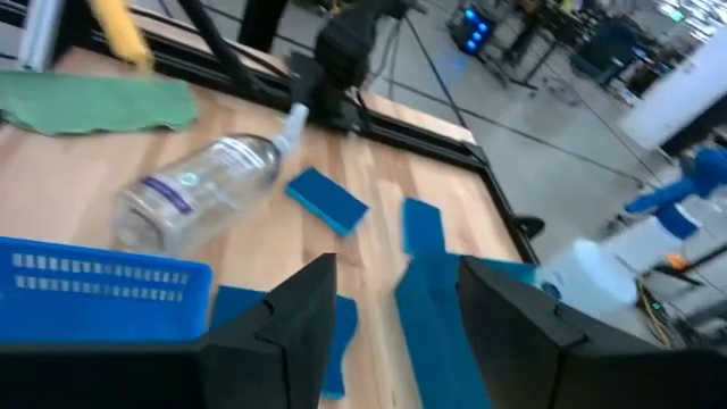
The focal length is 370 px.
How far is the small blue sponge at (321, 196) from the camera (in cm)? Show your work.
True size ≈ 10.8 cm
Edges: (295, 177), (357, 223)
Apparent size = sqrt((357 - 295)^2 + (223 - 177)^2) = 77 px
Distance from the camera = focal length * true size / apparent size = 370 * 10.8 / 77 = 51.9 cm
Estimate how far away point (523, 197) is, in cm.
289.0
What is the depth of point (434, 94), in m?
3.506
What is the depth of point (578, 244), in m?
0.431
